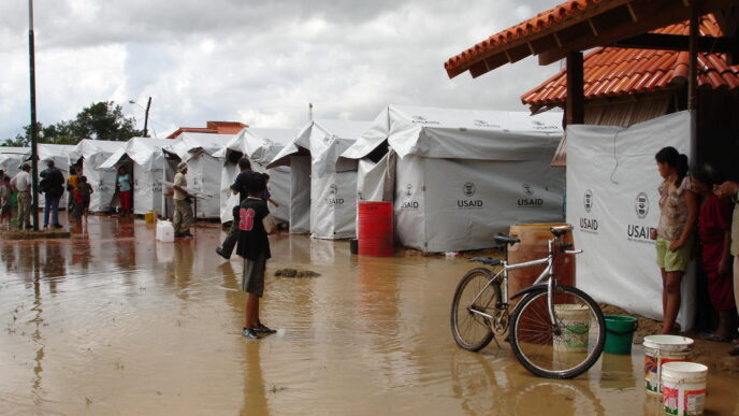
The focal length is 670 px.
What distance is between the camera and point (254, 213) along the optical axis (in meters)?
6.50

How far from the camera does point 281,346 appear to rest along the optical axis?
614cm

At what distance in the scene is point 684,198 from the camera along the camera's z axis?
5.84m

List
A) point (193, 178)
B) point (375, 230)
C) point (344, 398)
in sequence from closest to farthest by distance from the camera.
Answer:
point (344, 398)
point (375, 230)
point (193, 178)

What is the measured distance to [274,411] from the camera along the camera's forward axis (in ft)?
14.6

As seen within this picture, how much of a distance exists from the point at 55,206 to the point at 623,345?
17.0m

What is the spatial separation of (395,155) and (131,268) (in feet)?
18.3

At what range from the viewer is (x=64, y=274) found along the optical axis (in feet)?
34.3

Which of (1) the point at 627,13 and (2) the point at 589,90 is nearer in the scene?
(1) the point at 627,13

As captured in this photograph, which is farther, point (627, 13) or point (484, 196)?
point (484, 196)

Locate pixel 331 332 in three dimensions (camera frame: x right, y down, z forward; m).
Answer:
(-0.38, 1.24, 6.69)

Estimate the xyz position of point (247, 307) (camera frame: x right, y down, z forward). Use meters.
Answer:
(-1.17, 0.96, 6.48)

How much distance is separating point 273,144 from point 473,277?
44.2 ft

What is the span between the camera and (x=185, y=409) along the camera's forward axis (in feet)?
14.7

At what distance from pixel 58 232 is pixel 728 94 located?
1476cm

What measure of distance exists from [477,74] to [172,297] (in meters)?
4.70

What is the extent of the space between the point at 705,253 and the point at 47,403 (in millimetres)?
5372

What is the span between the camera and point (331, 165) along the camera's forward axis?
15859mm

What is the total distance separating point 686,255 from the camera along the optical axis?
5.86m

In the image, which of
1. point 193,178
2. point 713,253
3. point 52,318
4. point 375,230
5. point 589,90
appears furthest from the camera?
point 193,178

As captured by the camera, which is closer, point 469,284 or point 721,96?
point 469,284

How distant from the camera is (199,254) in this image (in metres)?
13.2

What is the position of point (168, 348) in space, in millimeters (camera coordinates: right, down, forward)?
(-1797, 1255, 6004)
